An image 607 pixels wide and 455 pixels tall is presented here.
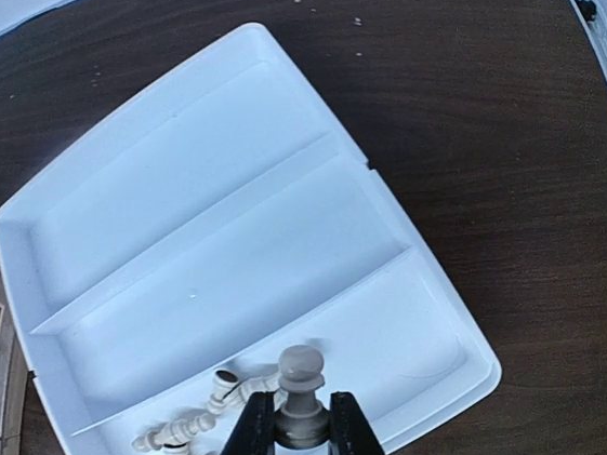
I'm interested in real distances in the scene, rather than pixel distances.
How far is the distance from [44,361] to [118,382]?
6.0cm

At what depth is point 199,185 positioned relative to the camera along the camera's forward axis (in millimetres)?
247

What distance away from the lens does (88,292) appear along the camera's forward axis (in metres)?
0.226

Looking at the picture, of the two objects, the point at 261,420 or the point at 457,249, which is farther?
the point at 457,249

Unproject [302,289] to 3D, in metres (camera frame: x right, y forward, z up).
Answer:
(-0.001, 0.223, -0.038)

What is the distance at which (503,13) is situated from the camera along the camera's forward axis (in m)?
0.250

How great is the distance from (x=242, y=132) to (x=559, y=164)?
23.2 cm

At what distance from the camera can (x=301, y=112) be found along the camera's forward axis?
0.807ft

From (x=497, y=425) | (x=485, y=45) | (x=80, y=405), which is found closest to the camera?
(x=497, y=425)

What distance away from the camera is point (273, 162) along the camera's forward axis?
0.794 ft

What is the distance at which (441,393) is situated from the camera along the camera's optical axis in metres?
0.184

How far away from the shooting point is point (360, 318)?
0.213 m

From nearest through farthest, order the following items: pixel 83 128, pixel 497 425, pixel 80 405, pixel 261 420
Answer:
pixel 261 420 < pixel 497 425 < pixel 80 405 < pixel 83 128

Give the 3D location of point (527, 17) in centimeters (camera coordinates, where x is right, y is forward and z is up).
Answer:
(20.0, 24.6, 18.3)

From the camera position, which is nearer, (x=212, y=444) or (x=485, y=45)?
(x=212, y=444)

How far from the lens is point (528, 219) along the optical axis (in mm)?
214

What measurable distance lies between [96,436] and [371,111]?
31.4 cm

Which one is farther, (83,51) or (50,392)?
(83,51)

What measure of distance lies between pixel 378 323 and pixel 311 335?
0.041m

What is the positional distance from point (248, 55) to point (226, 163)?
0.272ft

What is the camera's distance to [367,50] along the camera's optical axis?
0.257 meters

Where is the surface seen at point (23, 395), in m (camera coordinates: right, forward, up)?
(-0.244, 0.234, -0.151)

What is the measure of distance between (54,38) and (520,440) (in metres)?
0.586
